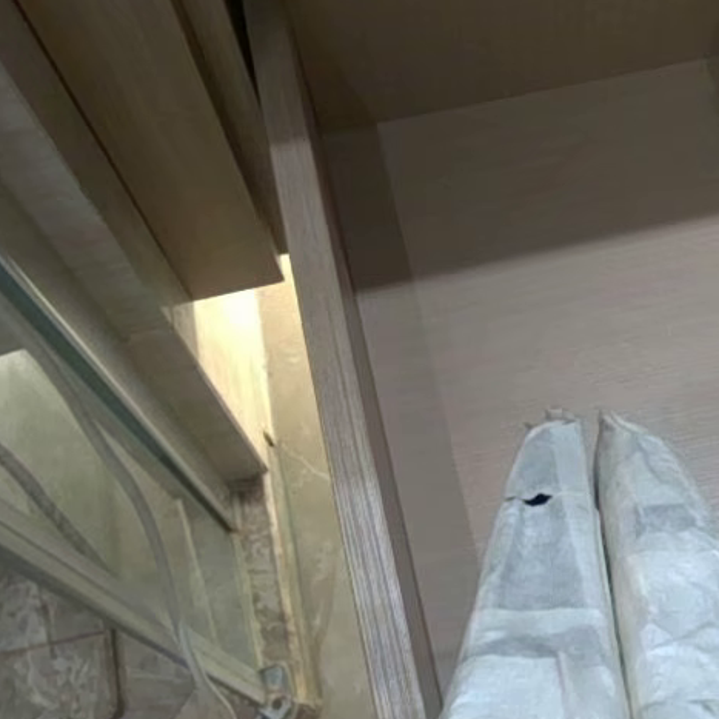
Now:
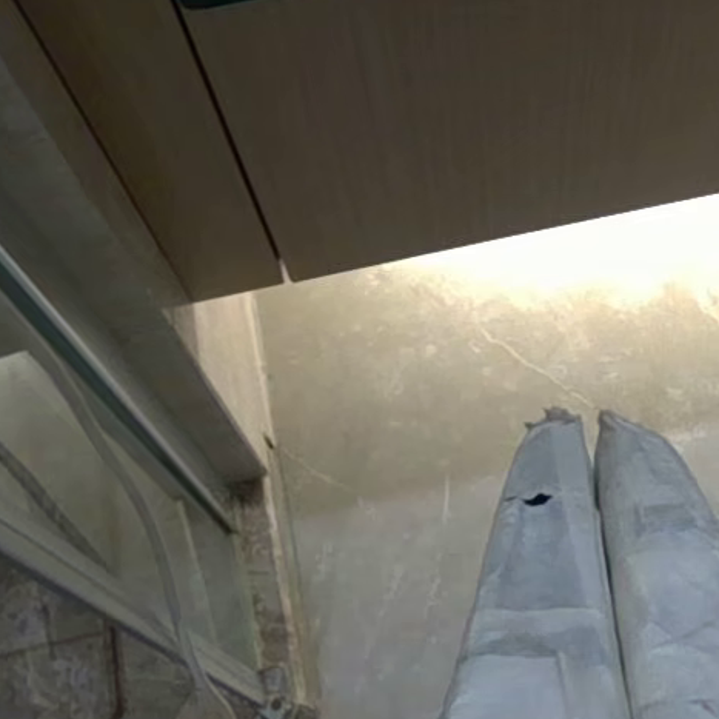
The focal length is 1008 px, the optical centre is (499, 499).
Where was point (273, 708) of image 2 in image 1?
[274, 707]
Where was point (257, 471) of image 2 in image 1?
[258, 469]
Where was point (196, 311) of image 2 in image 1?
[195, 310]
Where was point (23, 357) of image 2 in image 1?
[21, 356]
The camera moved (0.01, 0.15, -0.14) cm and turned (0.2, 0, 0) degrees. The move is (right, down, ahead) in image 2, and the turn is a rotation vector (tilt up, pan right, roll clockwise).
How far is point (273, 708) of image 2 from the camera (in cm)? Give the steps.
In image 1: (274, 707)
Lens distortion: small
With the camera's turn undone = (274, 707) rotated by (-0.2, 0, 0) degrees = (274, 711)
Parallax in y = 711 − 708 = 3 px, too small to triangulate
Depth by eye ≈ 69.6 cm
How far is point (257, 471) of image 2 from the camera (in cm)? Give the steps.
In image 1: (258, 469)
Lens distortion: small
With the camera's turn undone = (258, 469) rotated by (-0.2, 0, 0) degrees = (258, 473)
Parallax in y = 473 − 471 = 2 px, too small to triangulate
Depth by eye ≈ 75.4 cm
